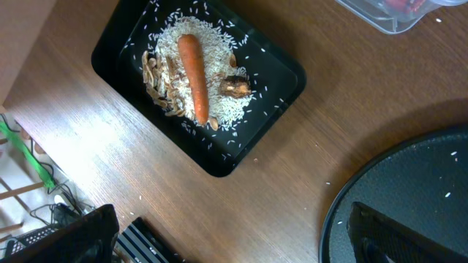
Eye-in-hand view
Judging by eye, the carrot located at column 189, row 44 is 31.8 centimeters from the camera.
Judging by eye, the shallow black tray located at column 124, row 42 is 37.2 centimeters from the camera.
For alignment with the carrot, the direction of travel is left.
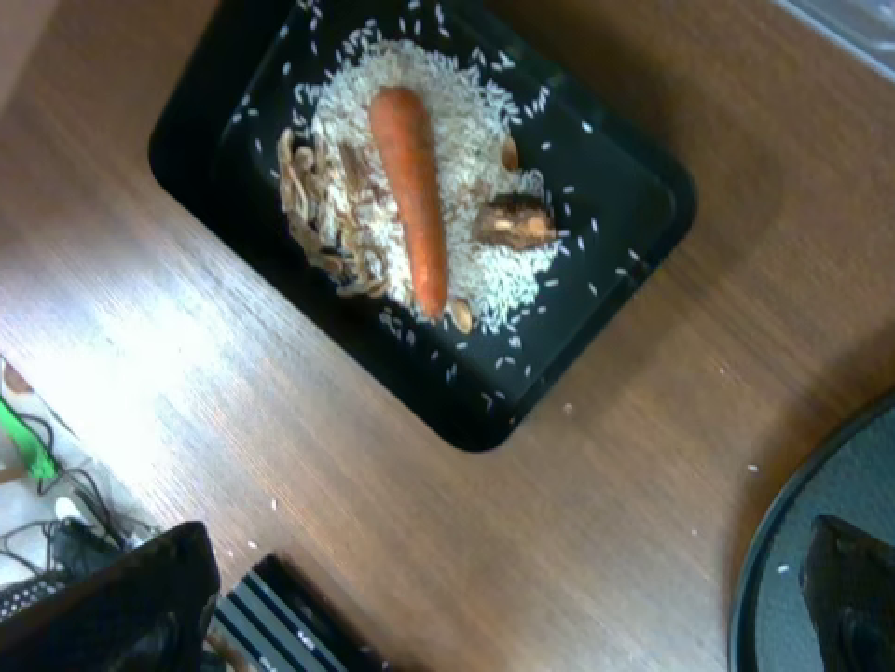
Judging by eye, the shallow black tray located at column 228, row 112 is 37.2 centimeters from the camera.
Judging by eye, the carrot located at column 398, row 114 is 31.8 centimeters from the camera.
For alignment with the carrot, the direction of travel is left.
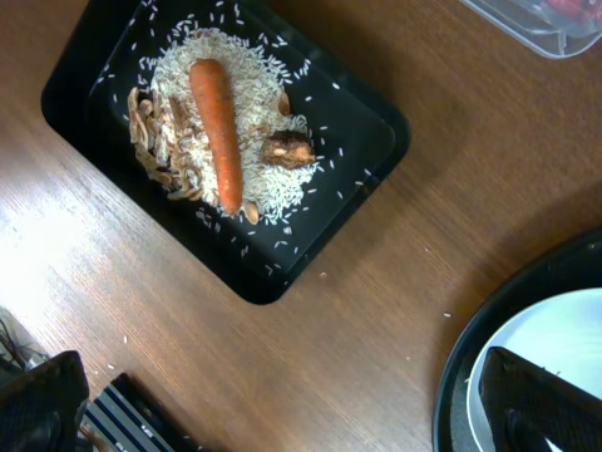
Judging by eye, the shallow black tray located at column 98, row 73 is 37.2 centimeters from the camera.
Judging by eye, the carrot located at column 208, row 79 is 31.8 centimeters from the camera.
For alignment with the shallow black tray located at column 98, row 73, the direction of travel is left.
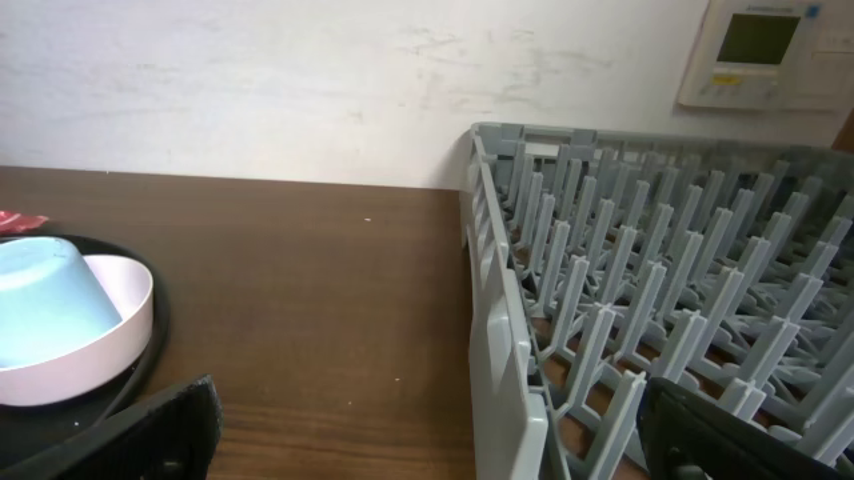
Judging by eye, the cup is 26.5 centimeters from the camera.
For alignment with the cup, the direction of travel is left.
